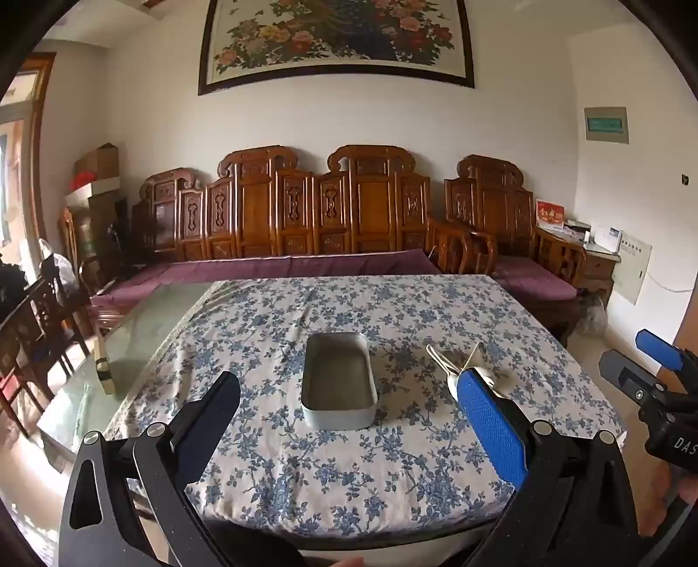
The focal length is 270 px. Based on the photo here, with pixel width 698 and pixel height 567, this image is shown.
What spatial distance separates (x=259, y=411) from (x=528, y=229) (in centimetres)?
189.6

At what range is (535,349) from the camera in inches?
21.80

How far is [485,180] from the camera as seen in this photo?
4.752 ft

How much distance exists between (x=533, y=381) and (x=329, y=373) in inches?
17.45

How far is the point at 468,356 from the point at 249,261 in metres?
1.293

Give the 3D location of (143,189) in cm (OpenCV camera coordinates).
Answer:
(-148.7, -77.5, 140.5)

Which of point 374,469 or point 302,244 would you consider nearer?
point 374,469

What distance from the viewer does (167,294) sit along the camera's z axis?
85.0 centimetres

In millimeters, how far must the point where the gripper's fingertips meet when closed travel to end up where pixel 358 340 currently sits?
434

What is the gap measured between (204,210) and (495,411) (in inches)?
71.47

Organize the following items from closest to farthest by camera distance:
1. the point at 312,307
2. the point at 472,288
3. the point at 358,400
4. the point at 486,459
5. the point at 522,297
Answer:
the point at 486,459 < the point at 358,400 < the point at 312,307 < the point at 472,288 < the point at 522,297

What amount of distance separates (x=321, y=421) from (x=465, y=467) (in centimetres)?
23.8

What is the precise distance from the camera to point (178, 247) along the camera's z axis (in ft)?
5.004

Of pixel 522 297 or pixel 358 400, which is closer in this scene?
pixel 358 400

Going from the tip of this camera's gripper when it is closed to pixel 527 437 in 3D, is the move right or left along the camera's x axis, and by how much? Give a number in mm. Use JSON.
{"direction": "right", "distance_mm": 57}

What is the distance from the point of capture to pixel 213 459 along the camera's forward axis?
1.078ft

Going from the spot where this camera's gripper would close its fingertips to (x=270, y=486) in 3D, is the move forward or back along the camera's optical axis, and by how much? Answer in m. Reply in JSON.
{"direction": "forward", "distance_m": 0.170}

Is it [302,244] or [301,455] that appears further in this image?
[302,244]

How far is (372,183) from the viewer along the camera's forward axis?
1.471 metres

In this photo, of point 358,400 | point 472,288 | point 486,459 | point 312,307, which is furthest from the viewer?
point 472,288

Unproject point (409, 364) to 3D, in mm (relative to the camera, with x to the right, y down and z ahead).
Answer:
(129, 143, 544)

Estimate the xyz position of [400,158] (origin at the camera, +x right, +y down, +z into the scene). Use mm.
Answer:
(306, -822, 1419)

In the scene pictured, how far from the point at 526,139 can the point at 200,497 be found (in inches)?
90.97

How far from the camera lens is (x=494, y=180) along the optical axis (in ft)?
4.747

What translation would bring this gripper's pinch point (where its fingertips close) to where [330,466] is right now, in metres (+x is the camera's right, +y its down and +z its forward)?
(-0.027, 0.215, 0.208)

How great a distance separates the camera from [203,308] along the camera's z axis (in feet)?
2.483

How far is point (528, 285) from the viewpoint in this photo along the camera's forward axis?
108.4cm
